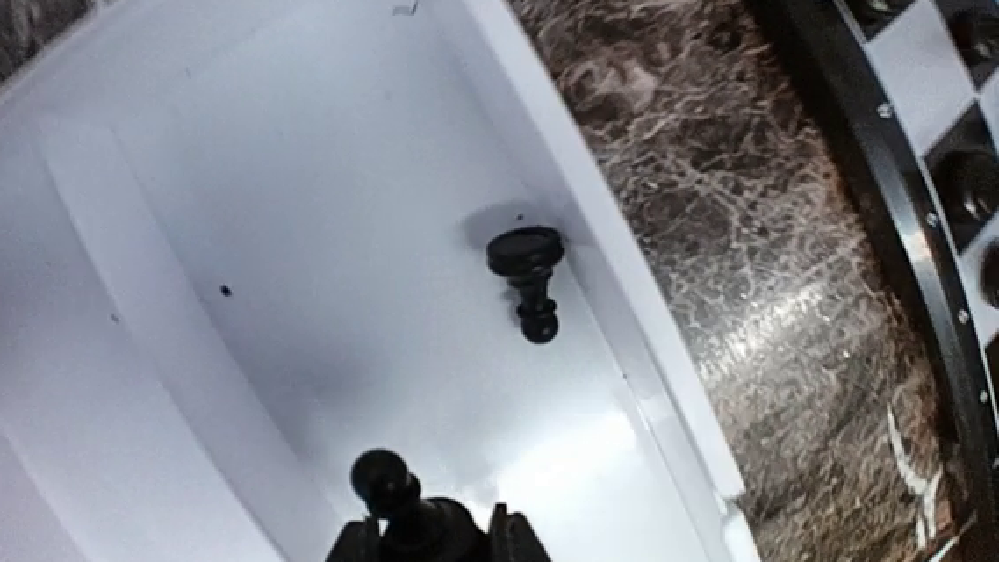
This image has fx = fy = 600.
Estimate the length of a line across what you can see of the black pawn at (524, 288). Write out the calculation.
Actual span: about 2.3 cm
Edge pixels: (524, 229), (524, 336)
Apparent span = 336 - 229 = 107 px
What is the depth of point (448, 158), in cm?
12.8
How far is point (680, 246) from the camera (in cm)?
13.3
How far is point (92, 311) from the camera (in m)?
0.132
